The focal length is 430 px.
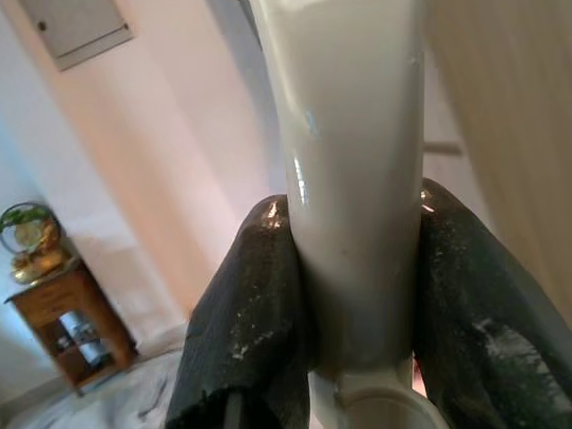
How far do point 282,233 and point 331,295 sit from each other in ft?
0.04

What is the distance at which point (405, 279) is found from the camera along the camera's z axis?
0.07 m

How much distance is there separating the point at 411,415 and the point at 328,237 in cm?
3.0

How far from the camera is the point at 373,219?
0.206 feet

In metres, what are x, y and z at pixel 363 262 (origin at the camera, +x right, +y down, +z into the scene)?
(0.012, 0.008, 0.066)

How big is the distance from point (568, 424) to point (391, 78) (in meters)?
0.07

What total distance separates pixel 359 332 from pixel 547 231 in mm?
768

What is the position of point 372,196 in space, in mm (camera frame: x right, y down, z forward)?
(13, -3, 62)

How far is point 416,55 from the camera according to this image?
0.06 m

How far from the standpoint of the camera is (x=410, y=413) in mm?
64

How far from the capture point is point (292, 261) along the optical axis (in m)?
0.07

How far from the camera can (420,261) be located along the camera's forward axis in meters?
0.06

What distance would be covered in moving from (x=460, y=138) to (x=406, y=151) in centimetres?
69.6

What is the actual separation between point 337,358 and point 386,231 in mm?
25

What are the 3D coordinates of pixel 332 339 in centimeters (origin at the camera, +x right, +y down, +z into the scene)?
(0.8, 2.2, 7.3)

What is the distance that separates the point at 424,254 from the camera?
0.06 m

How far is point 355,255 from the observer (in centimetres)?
6.6

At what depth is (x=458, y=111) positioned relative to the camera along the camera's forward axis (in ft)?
2.13
